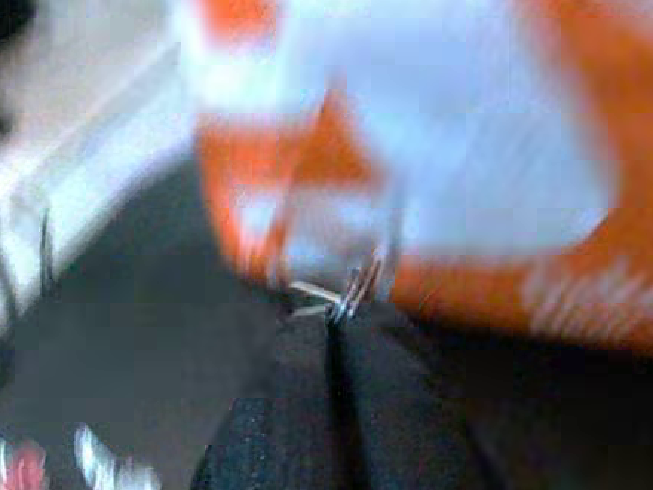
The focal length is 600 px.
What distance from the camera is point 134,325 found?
0.292 metres

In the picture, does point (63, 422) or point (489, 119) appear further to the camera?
point (63, 422)

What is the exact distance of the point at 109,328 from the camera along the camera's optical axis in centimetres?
29.2

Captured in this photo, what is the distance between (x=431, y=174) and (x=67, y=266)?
21.7 centimetres

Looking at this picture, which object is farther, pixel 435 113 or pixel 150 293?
pixel 150 293

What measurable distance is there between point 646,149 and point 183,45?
0.166m

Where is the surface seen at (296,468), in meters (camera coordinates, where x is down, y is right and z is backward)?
(0.023, -0.003, -0.060)

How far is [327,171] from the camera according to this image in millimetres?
223

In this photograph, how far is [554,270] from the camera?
21.0 centimetres

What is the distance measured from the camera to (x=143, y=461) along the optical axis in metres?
0.243

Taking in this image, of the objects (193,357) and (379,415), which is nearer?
(379,415)

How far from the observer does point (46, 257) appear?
0.326m

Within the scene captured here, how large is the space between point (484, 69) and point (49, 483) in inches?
9.00

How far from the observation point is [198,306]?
29.7 cm

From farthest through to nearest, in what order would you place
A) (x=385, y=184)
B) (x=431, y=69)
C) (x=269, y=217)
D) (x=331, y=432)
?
1. (x=269, y=217)
2. (x=385, y=184)
3. (x=431, y=69)
4. (x=331, y=432)

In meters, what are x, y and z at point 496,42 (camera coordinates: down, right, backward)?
(-0.053, 0.044, -0.163)

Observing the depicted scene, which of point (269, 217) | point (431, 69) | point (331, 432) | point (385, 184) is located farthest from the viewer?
point (269, 217)

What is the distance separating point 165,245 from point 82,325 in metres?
0.062

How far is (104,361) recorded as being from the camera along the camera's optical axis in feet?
0.917

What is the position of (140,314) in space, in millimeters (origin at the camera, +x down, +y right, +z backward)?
(35, -95, -297)

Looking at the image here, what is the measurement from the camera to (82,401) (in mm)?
265

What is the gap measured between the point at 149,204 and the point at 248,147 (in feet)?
0.431

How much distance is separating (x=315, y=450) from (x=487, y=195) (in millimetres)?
150
